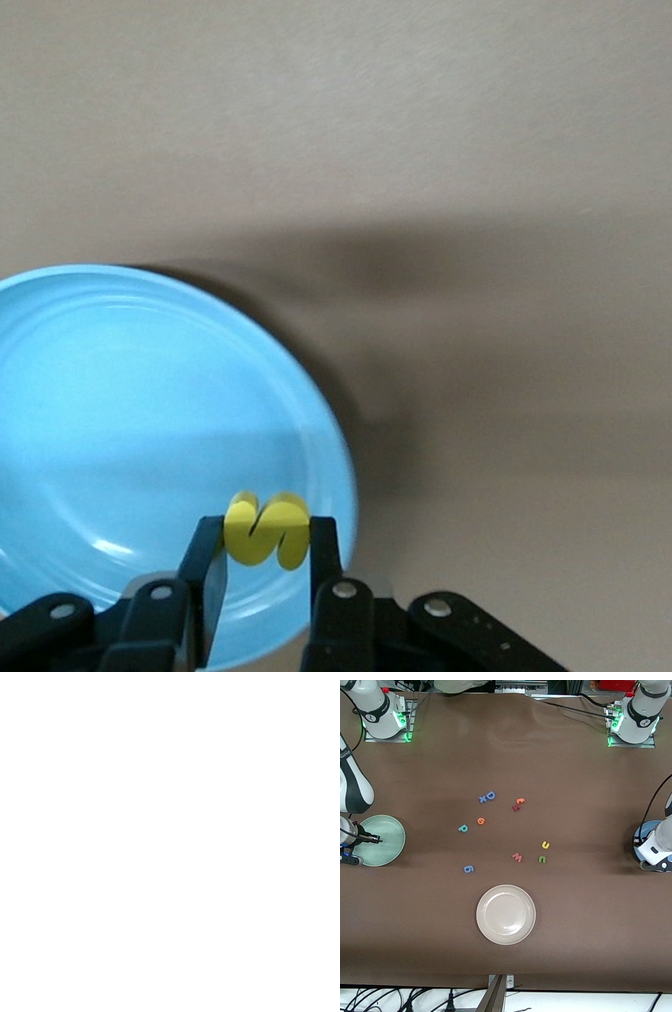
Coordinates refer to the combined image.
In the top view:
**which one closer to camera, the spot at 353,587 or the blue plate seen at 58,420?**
Looks like the spot at 353,587.

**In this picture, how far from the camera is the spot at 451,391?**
Approximately 221 mm.

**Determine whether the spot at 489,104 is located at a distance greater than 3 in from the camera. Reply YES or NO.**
YES

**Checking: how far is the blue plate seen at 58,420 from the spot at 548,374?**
Close to 205 mm.

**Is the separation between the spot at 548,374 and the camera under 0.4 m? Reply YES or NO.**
YES

